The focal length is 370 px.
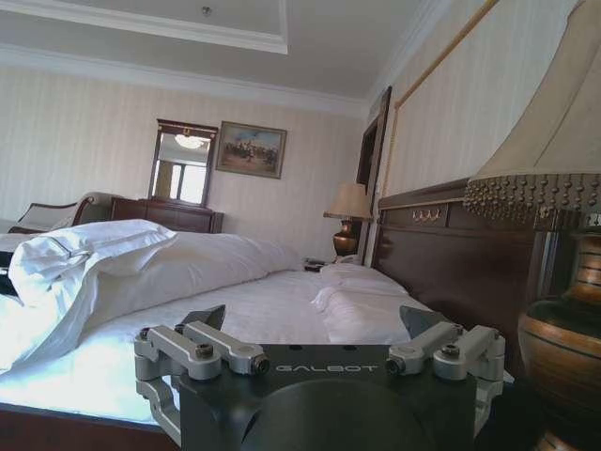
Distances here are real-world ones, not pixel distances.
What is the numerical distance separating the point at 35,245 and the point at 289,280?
1427 millimetres

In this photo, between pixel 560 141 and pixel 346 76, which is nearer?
pixel 560 141

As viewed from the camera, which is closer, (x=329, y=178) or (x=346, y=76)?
(x=346, y=76)

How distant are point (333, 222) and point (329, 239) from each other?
0.693 feet

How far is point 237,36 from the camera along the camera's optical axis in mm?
3424

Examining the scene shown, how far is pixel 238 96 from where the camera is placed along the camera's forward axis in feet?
14.468

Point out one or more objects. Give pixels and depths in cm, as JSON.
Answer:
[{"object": "bed", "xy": [273, 311], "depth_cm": 138.9}]

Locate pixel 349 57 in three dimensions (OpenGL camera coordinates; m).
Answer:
(0.493, 1.567, -3.376)

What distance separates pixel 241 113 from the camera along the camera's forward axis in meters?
4.415

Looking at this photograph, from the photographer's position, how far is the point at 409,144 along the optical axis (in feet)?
7.903

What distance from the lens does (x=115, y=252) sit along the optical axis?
108.2cm

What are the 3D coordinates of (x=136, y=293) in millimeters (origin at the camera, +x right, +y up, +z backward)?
(-486, -201, -1116)

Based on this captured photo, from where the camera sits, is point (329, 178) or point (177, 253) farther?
point (329, 178)

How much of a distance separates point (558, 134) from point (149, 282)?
112.5 cm

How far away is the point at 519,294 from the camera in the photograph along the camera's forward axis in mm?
983

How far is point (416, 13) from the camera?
2.548 m

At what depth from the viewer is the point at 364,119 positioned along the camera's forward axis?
4409 mm

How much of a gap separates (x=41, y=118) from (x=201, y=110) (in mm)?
1940
